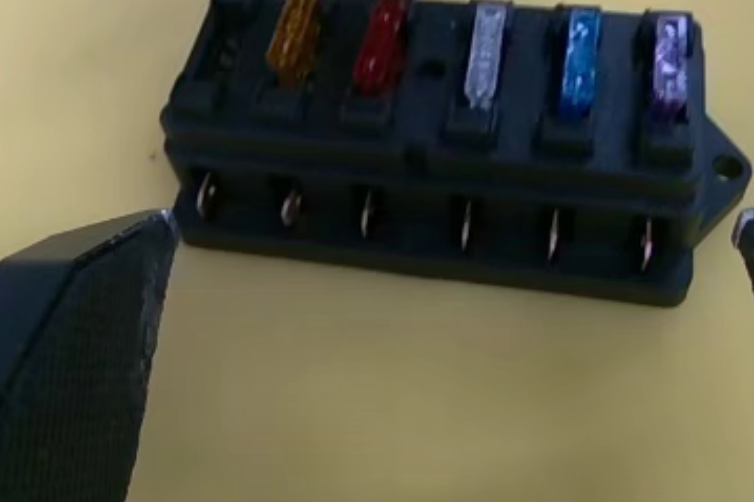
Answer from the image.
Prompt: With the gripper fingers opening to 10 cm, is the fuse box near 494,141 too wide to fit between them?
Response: no

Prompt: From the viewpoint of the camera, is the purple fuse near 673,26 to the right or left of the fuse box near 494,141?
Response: right

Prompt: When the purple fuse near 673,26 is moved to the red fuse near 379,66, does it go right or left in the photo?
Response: left

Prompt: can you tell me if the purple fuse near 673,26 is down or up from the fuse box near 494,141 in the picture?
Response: up

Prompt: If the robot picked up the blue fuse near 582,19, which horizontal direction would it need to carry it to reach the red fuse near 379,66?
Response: left

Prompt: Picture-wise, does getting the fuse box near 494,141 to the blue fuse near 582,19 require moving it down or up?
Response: up

